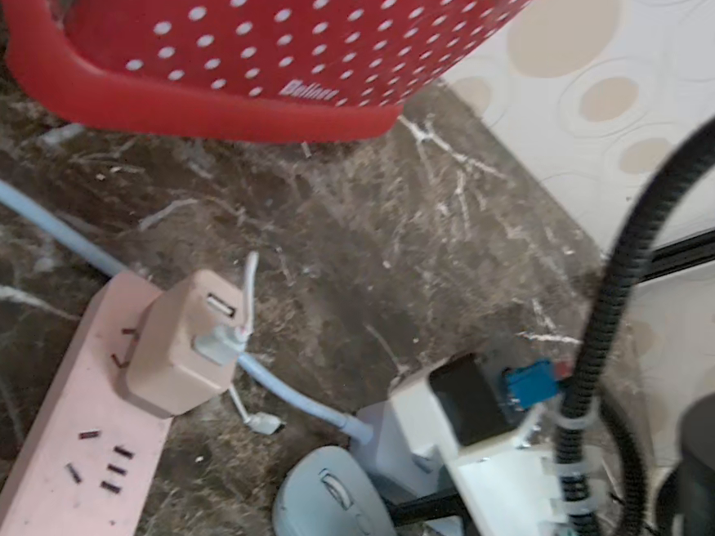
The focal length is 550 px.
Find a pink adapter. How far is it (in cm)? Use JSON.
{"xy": [178, 343], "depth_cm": 18.5}
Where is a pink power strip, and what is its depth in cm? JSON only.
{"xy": [70, 496], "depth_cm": 19.0}
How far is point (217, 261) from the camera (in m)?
0.297
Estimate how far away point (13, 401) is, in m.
0.212
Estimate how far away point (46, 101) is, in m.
0.231
